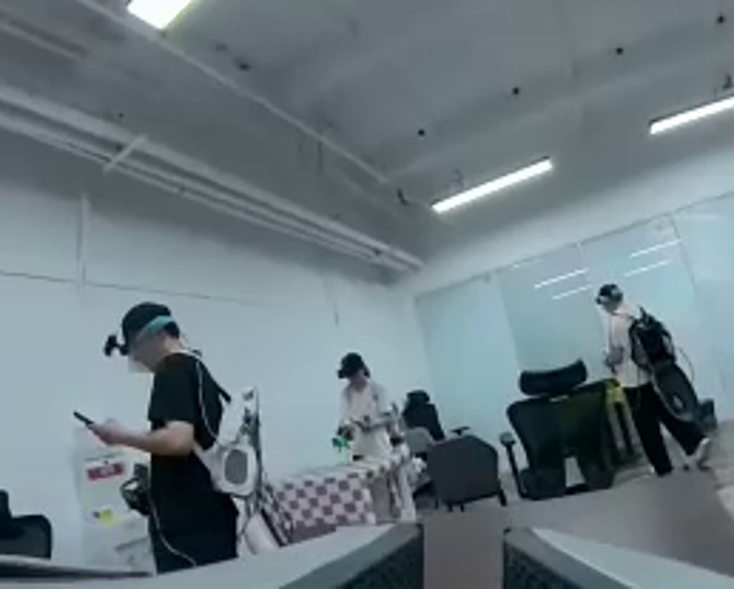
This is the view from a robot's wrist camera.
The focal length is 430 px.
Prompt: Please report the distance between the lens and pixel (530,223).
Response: 467.8 centimeters

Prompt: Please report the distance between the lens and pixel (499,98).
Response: 384.5 centimeters

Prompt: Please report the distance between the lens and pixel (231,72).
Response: 310.7 centimeters

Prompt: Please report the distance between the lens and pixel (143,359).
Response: 168.0 centimeters

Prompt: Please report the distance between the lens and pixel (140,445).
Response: 140.9 centimeters

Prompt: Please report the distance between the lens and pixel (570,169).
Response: 453.0 centimeters

